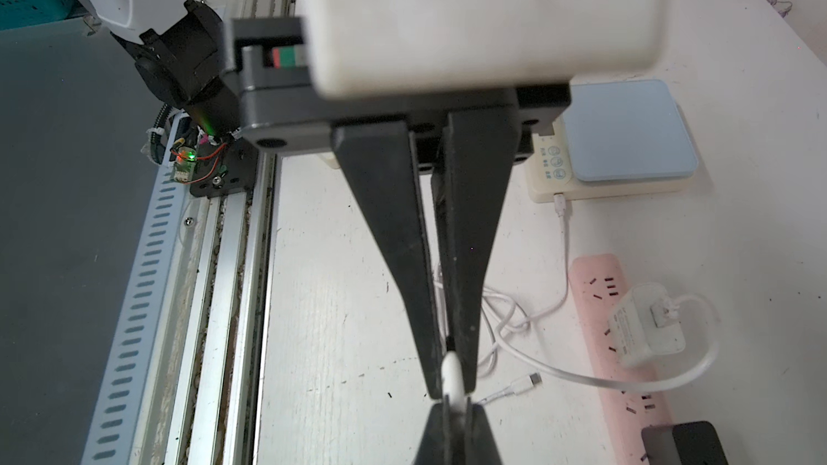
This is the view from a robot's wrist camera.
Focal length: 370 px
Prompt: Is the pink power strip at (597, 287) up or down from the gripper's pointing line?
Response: down

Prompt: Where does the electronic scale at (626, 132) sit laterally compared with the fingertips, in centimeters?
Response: 18.3 centimeters right

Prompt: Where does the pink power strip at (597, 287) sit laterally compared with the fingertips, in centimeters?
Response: 12.4 centimeters right

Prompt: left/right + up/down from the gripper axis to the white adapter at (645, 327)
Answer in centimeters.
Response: 13.0 centimeters right / 9.1 centimeters down

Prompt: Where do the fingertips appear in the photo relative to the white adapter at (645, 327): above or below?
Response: below

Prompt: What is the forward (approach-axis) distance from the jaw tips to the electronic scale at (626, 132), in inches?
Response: 13.2 inches

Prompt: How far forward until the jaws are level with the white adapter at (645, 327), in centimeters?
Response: 13.4 centimeters

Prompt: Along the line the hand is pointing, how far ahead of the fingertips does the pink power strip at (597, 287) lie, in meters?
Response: 0.206 meters

